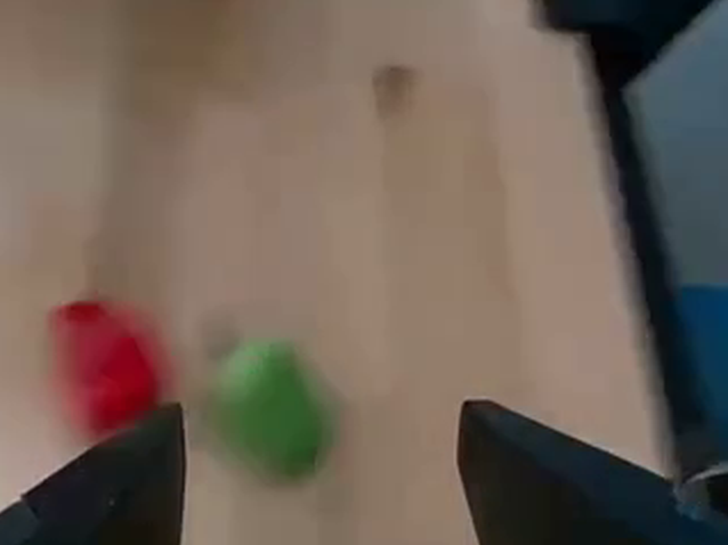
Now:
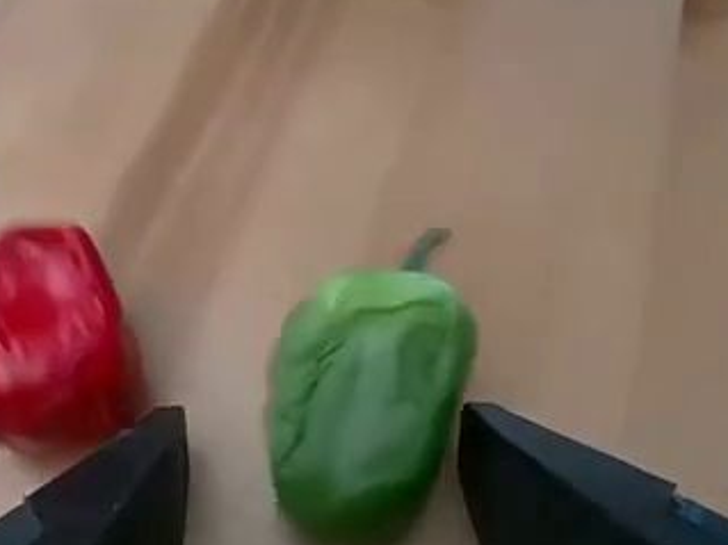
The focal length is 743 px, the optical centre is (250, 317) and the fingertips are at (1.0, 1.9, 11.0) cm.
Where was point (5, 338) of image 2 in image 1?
[94, 376]
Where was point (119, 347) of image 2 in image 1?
[146, 368]
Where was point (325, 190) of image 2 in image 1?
[213, 249]
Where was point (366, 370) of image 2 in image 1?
[272, 386]
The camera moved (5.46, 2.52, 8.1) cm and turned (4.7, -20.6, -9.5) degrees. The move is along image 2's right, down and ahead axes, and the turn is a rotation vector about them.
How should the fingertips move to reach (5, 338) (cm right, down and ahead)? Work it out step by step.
In image 1: (94, 376)
Lens distortion: small
Without the rotation = (94, 376) rotated by (-4.7, 20.6, 9.5) degrees = (350, 433)
Disparity in x = 350 - 5 = 345 px
Pixels from centre = 350 - 250 = 100 px
Depth = (focal length * move right - pixels from centre * move ahead) / disparity = (743 * 5.46 - 100 * 8.1) / 345 = (4056.78 - 810) / 345 = 3246.78 / 345 = 9.4 cm
Right of the camera = (x - centre x) * depth / focal length = (5 - 250) * 9.4 / 743 = -3.1 cm
Down from the camera = (y - centre y) * depth / focal length = (338 - 317) * 9.4 / 743 = 0.3 cm
Offset = (right, down, depth) - fingertips = (-3.1, 0.3, 9.4) - (1.0, 1.9, 11.0) = (-4.1, -1.6, -1.6) cm
If I closed now, would that point be between the fingertips? no
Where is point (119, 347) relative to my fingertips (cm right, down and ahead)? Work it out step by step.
In image 1: (146, 368)
Lens distortion: small
Without the rotation = (146, 368) rotated by (-4.7, 20.6, 9.5) degrees = (403, 435)
Disparity in x = 403 - 119 = 284 px
Pixels from centre = 403 - 250 = 153 px
Depth = (focal length * move right - pixels from centre * move ahead) / disparity = (743 * 5.46 - 153 * 8.1) / 284 = (4056.78 - 1239.3) / 284 = 2817.48 / 284 = 9.9 cm
Right of the camera = (x - centre x) * depth / focal length = (119 - 250) * 9.9 / 743 = -1.7 cm
Down from the camera = (y - centre y) * depth / focal length = (347 - 317) * 9.9 / 743 = 0.4 cm
Offset = (right, down, depth) - fingertips = (-1.7, 0.4, 9.9) - (1.0, 1.9, 11.0) = (-2.7, -1.5, -1.1) cm
If I closed now, would that point be between the fingertips? maybe
